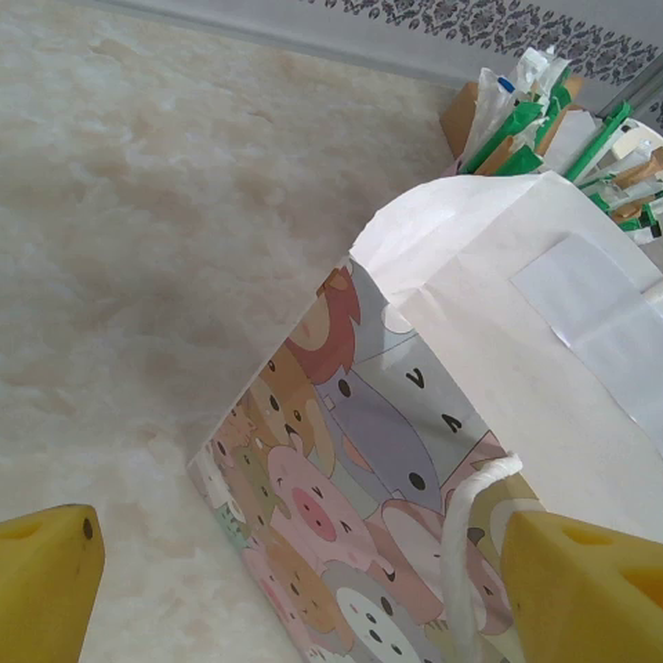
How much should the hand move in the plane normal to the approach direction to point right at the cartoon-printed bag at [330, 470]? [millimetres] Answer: right by 10; down by 63
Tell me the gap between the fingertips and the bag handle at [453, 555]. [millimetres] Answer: 30
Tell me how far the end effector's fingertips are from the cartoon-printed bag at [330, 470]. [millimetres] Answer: 112
